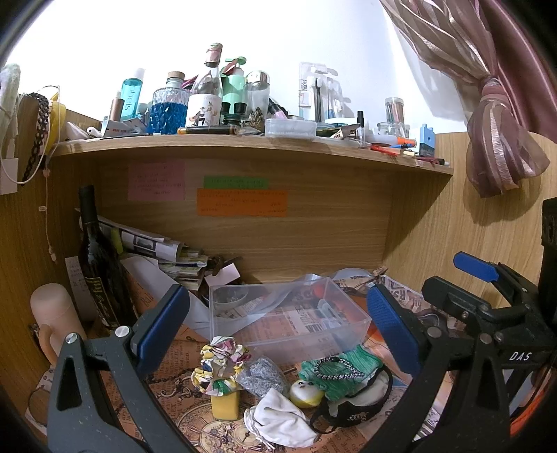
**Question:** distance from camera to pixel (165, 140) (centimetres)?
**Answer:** The camera is 22.3 centimetres from pixel (165, 140).

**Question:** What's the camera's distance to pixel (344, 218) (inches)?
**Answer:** Roughly 21.5 inches.

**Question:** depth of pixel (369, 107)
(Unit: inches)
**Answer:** 20.0 inches from the camera.

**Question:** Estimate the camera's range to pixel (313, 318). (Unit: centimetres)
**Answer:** I'd estimate 42.7 centimetres.

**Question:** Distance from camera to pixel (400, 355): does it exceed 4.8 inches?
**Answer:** Nope

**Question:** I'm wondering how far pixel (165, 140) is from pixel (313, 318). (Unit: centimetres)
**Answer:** Close to 42.4 centimetres.

